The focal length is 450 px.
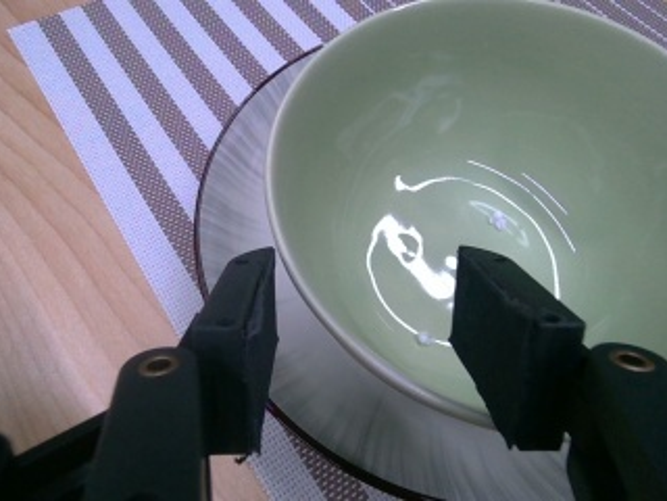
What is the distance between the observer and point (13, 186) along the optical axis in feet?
0.62

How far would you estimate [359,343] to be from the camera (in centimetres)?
8.4

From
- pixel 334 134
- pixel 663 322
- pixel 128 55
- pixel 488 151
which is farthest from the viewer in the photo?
pixel 128 55

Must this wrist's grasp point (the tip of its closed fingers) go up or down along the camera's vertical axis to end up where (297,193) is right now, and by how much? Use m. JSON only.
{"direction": "up", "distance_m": 0.021}

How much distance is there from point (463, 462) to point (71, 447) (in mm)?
109

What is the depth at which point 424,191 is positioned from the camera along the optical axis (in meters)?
0.18

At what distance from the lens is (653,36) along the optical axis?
240mm

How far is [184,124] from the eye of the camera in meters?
0.20

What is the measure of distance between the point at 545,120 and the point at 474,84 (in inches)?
1.09

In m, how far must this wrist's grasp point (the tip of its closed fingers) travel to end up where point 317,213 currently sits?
0.04

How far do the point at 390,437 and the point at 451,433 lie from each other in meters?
0.02

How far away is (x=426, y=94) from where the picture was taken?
6.22 inches

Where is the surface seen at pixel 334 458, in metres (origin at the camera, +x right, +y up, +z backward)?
(0.000, -0.054, -0.118)

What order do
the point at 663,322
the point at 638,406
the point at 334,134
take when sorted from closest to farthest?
the point at 638,406 < the point at 663,322 < the point at 334,134

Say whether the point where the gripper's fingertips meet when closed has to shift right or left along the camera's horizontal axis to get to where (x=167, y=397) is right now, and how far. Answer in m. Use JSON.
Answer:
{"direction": "left", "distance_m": 0.029}

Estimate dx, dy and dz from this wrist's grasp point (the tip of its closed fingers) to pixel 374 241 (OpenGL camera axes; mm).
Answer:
(8, 10, -59)

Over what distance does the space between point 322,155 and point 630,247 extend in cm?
10.3

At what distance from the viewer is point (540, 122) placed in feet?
0.52

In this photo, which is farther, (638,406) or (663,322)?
(663,322)

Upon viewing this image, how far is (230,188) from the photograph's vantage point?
16.2 cm

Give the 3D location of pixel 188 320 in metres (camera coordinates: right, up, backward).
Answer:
(-0.053, -0.026, -0.166)

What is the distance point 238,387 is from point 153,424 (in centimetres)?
1.8

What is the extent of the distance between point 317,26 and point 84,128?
0.12 metres

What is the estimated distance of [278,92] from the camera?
0.18 meters

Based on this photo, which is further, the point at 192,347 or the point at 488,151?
the point at 488,151

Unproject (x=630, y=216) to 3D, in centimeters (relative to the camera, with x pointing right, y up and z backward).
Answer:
(9.6, 1.1, -14.6)

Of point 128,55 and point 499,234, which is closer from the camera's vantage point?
point 499,234
